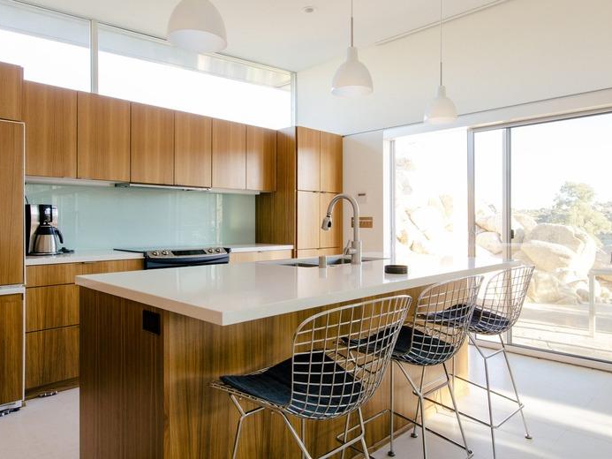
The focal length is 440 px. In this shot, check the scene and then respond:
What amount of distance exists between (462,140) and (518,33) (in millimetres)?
1054

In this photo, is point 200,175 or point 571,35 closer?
point 571,35

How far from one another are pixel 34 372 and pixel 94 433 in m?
1.55

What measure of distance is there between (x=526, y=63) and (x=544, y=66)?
6.1 inches

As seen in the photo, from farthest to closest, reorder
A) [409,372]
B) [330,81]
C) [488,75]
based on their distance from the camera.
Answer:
[330,81], [488,75], [409,372]

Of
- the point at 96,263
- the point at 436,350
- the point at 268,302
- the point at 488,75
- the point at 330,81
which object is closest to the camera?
the point at 268,302

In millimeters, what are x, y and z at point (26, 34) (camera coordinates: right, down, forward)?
(-2410, -1683, 3842)

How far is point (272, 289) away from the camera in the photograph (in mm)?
1552

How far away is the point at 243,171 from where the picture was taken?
460 centimetres

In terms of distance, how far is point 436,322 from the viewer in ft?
6.53

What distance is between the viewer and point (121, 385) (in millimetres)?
1629

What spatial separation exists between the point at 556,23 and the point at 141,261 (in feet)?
12.9

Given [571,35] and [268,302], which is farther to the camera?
[571,35]

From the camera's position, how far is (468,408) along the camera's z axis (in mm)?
2740

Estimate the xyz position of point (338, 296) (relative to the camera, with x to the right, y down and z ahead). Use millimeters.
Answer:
(114, 232, 1516)

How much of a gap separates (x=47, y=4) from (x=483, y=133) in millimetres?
4123

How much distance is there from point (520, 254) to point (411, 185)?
4.98 ft

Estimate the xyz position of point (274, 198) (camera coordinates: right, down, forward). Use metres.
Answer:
(-0.36, -0.36, 5.00)

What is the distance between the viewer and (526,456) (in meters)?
2.18

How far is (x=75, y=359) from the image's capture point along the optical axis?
3200 mm

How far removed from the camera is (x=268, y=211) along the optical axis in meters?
5.09

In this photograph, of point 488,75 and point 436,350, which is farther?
point 488,75

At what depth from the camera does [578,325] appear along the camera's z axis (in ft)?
12.0
